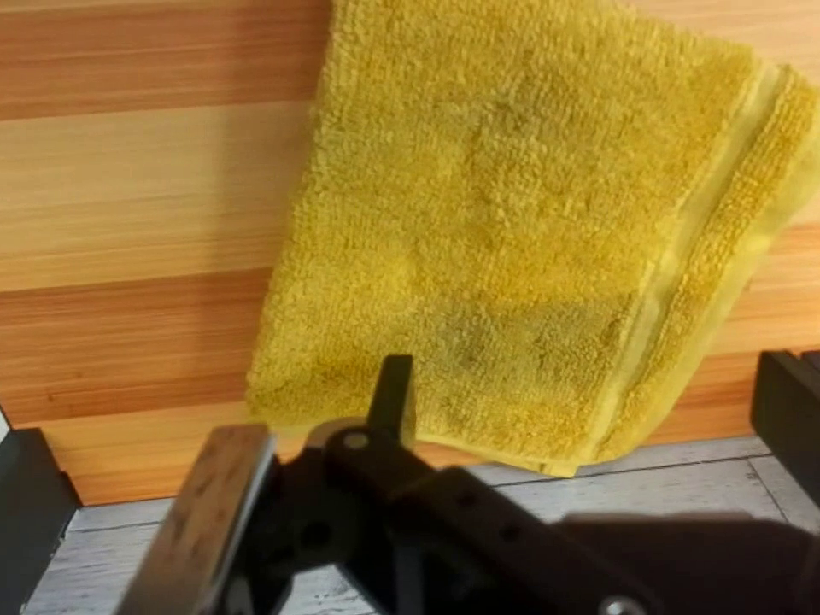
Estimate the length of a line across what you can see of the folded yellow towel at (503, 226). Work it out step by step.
Physical span: about 16.6 cm
Edges: (302, 179), (747, 283)
Span in pixels = sqrt((747 - 302)^2 + (283 - 179)^2) = 457 px
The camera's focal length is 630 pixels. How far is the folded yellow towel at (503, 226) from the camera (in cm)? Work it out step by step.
Depth = focal length * physical span / span in pixels = 630 * 16.6 / 457 = 22.9 cm
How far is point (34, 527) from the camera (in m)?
0.25
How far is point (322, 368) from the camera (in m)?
0.24
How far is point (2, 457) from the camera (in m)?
0.24
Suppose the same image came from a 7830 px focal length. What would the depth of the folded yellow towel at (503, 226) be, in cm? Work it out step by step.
Depth = focal length * physical span / span in pixels = 7830 * 16.6 / 457 = 284.4 cm
